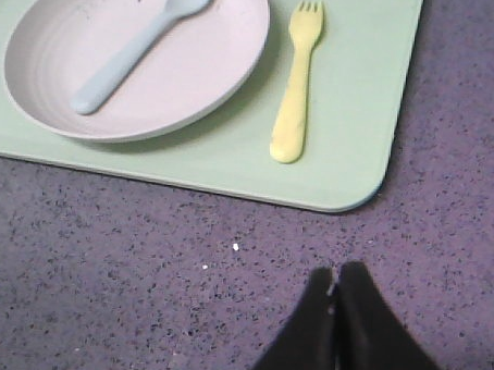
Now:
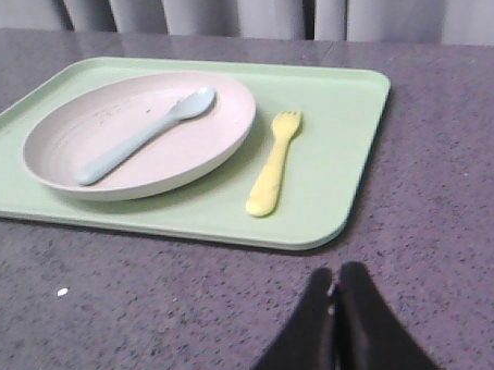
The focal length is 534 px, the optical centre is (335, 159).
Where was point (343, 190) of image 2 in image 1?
[378, 126]
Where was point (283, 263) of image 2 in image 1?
[316, 224]
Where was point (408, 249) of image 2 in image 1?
[453, 209]
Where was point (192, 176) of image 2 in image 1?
[205, 112]
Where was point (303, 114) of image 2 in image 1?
[324, 8]
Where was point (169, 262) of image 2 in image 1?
[193, 219]
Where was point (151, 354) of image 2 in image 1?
[189, 333]
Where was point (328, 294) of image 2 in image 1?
on the gripper
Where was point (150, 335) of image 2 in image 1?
[185, 311]
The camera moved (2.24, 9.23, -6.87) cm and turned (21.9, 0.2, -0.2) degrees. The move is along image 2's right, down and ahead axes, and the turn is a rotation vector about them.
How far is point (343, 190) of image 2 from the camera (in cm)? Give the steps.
In image 1: (378, 126)
Lens distortion: small
With the camera's turn undone = (378, 126) rotated by (-21.9, -0.2, 0.2) degrees = (378, 336)
Disparity in y = 336 - 190 = 146 px
Pixels from centre = 336 - 159 = 177 px
Depth = (focal length * move down - pixels from centre * move ahead) / disparity = (534 * 9.23 - 177 * (-6.87)) / 146 = (4928.82 - (-1215.99)) / 146 = 6144.81 / 146 = 42.1 cm
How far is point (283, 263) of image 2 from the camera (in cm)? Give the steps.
In image 1: (316, 224)
Lens distortion: small
With the camera's turn undone = (316, 224) rotated by (-21.9, -0.2, 0.2) degrees = (311, 453)
Disparity in y = 453 - 263 = 190 px
Pixels from centre = 453 - 159 = 294 px
Depth = (focal length * move down - pixels from centre * move ahead) / disparity = (534 * 9.23 - 294 * (-6.87)) / 190 = (4928.82 - (-2019.78)) / 190 = 6948.6 / 190 = 36.6 cm
